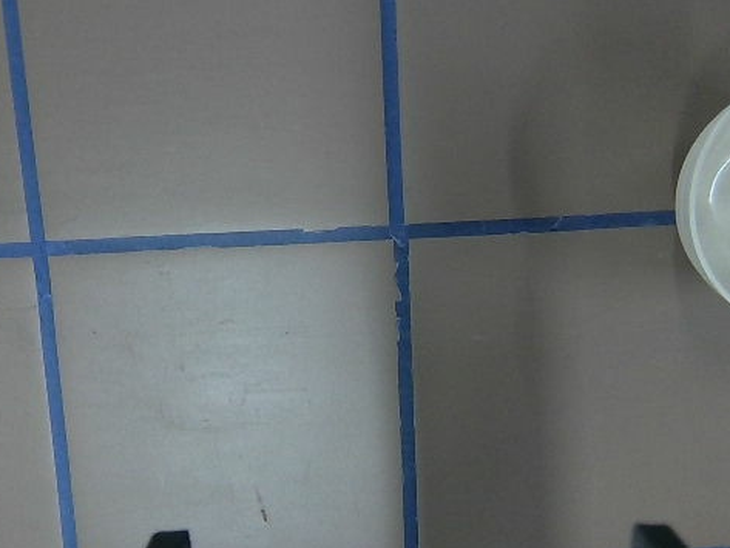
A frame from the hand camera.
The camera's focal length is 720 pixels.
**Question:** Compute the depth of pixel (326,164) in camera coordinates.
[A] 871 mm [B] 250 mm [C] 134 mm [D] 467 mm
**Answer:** D

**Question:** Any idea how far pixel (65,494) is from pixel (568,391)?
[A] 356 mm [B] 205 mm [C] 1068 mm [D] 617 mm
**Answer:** A

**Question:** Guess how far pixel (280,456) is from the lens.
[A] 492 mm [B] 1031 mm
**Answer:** A

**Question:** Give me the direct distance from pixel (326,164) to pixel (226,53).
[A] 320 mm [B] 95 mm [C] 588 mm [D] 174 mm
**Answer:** B

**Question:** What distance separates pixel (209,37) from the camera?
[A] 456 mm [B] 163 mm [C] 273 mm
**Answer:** A

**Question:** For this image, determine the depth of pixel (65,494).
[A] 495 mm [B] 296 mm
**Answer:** A

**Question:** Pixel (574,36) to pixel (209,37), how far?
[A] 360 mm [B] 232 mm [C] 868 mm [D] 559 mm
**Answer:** B

